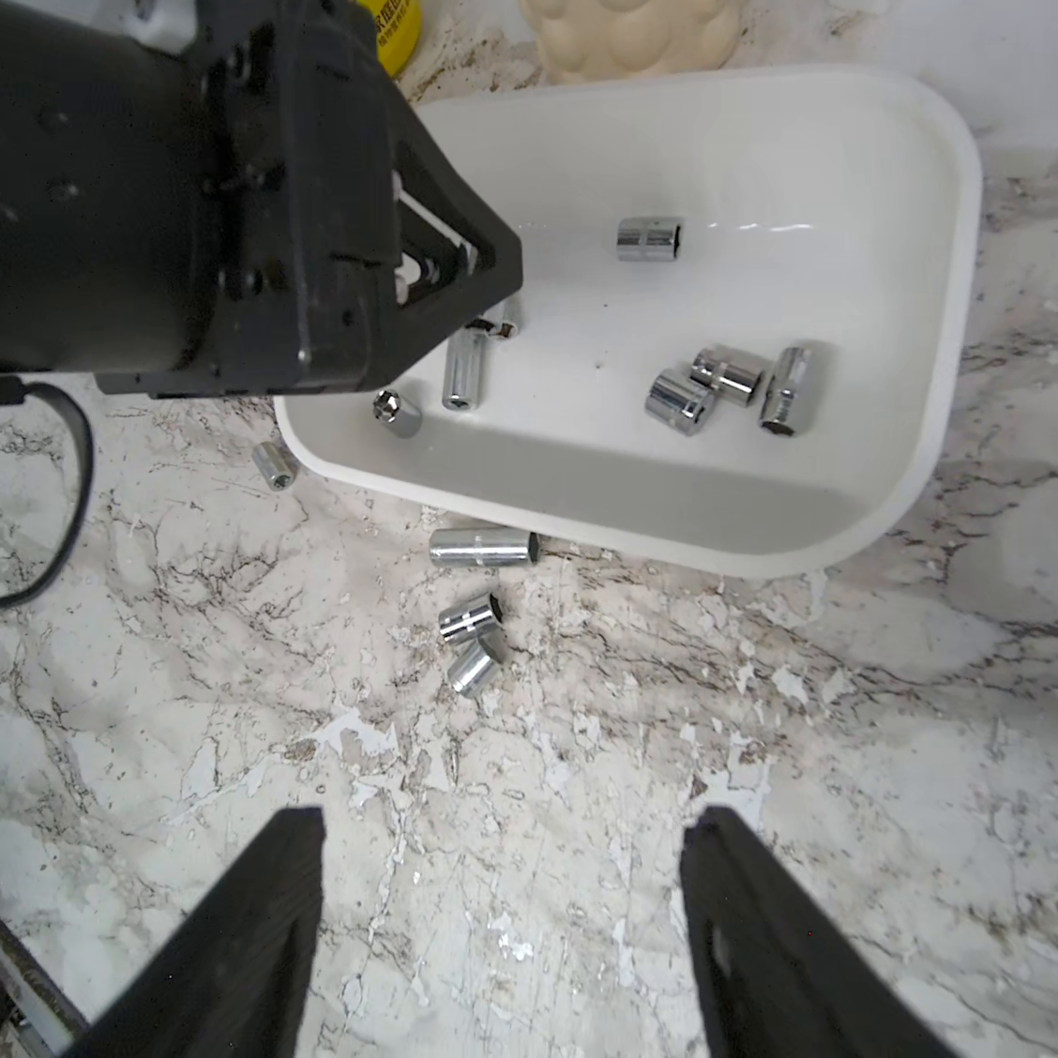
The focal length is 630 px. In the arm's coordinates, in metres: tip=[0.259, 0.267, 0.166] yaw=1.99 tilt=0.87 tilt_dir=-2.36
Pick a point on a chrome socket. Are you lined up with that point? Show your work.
Chrome socket: pixel (678, 403)
Where the gripper would land if it went straight down: (655, 779)
Error right in the image ≈ 0.022 m
Error up in the image ≈ 0.131 m
Image right, in the arm's axes = (cos(yaw), sin(yaw)) = (cos(1.99), sin(1.99)) = (-0.407, 0.913)
Image up, in the arm's axes = (-sin(yaw), cos(yaw)) = (-0.913, -0.407)
Move = error right · image right + error up · image up = 0.022 · (-0.407, 0.913) + 0.131 · (-0.913, -0.407) = (-0.129, -0.033) m
Target = tip + move = (0.259, 0.267) + (-0.129, -0.033) = (0.130, 0.234) m
Distance to move = √((-0.129)² + (-0.033)²) = 0.133 m
Lined up (within 0.02 m)? 0.133 ≥ 0.02, so no
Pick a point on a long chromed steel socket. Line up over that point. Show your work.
Long chromed steel socket: pixel (465, 544)
Where the gripper would land if it went straight down: (655, 779)
Error right in the image ≈ -0.071 m
Error up in the image ≈ 0.086 m
Image right, in the arm's axes = (cos(yaw), sin(yaw)) = (cos(1.99), sin(1.99)) = (-0.407, 0.913)
Image up, in the arm's axes = (-sin(yaw), cos(yaw)) = (-0.913, -0.407)
Move = error right · image right + error up · image up = -0.071 · (-0.407, 0.913) + 0.086 · (-0.913, -0.407) = (-0.050, -0.100) m
Target = tip + move = (0.259, 0.267) + (-0.050, -0.100) = (0.209, 0.167) m
Distance to move = √((-0.050)² + (-0.100)²) = 0.112 m
Lined up to begin with (within 0.02 m)? 0.112 ≥ 0.02, so no
